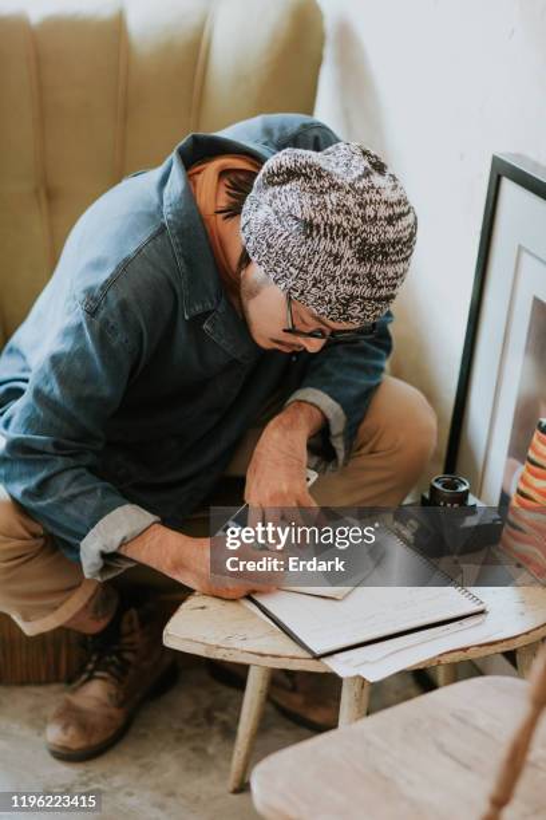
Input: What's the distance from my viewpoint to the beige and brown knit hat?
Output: 180 cm
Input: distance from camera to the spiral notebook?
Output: 188 cm
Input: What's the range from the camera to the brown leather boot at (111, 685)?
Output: 231 cm
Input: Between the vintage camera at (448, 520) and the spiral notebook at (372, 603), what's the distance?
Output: 18 cm
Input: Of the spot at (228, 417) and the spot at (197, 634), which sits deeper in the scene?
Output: The spot at (228, 417)
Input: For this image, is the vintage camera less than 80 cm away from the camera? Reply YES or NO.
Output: NO
